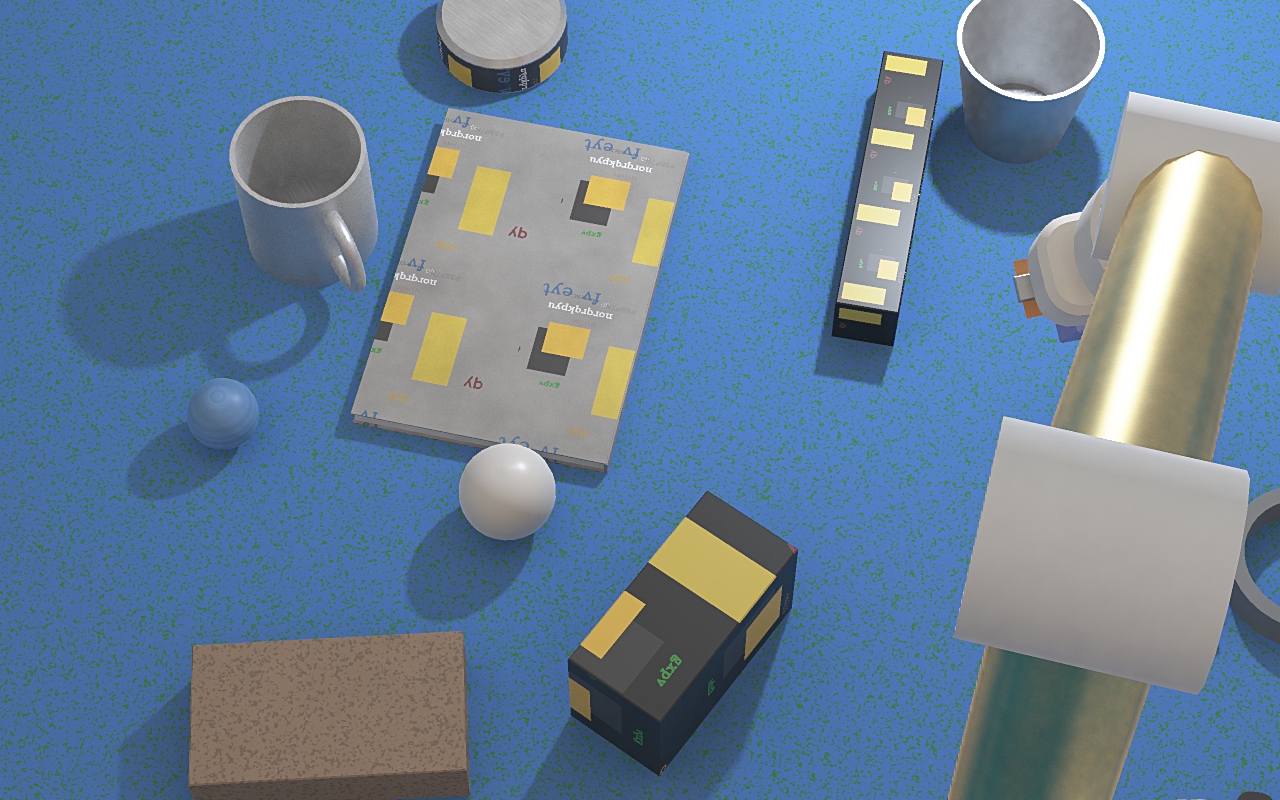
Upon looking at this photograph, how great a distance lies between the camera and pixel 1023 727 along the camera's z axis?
88.5 cm

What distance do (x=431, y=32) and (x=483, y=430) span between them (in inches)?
12.25

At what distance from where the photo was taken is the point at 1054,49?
1725 mm

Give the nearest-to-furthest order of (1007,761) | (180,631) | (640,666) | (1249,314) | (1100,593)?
(1100,593) < (1007,761) < (640,666) < (180,631) < (1249,314)

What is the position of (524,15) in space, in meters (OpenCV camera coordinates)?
(-0.075, -0.248, 1.748)

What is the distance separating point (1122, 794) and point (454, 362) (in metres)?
0.472

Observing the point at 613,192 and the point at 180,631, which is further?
the point at 613,192

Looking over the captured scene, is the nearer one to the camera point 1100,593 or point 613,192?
point 1100,593

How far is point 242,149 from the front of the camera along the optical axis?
1.650 metres

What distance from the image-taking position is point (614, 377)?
1.639 metres

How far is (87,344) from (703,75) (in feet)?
1.421

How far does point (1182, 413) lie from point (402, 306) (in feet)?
2.753

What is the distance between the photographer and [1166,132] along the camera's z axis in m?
1.102

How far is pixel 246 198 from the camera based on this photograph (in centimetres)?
162.5

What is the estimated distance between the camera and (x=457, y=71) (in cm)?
175.2

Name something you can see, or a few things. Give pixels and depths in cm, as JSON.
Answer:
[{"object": "can", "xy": [502, 42], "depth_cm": 173.7}, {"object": "ball", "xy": [222, 413], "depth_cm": 159.5}]

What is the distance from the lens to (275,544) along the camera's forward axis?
1.597 metres

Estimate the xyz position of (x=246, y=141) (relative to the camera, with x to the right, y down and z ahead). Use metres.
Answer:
(-0.240, -0.158, 1.652)
